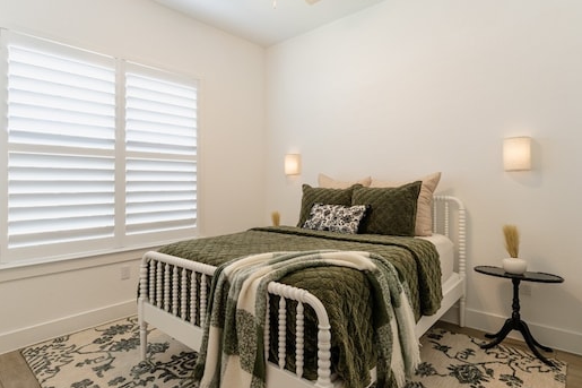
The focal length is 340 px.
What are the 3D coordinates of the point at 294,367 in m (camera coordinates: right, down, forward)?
(0.01, 0.75, 1.42)

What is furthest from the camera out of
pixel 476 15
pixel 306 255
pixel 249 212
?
pixel 249 212

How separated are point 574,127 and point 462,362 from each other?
1870 mm

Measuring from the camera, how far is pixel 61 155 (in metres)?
2.75

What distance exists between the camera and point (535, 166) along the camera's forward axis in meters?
2.63

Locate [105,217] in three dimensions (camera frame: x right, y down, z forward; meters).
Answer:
(-1.68, 0.22, 3.02)

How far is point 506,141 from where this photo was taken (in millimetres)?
2628

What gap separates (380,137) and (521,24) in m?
1.40

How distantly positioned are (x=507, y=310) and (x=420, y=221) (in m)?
1.00

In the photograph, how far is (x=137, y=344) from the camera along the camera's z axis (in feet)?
8.40

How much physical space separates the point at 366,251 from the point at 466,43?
2148 mm

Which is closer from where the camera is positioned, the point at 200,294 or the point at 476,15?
the point at 200,294

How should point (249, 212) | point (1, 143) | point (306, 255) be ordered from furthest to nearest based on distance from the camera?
point (249, 212)
point (1, 143)
point (306, 255)

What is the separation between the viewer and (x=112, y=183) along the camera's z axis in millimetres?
3067

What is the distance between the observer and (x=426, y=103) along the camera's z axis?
125 inches

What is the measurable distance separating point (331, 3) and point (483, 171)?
219 centimetres

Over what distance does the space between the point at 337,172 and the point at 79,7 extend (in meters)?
2.84

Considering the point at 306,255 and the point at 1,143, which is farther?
the point at 1,143

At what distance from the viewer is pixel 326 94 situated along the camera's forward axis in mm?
3946

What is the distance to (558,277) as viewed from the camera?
7.68 ft

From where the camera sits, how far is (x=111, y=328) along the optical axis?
2.84 m

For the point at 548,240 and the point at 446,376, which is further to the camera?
the point at 548,240

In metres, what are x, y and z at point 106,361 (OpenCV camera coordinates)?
(-1.29, 1.17, 2.30)
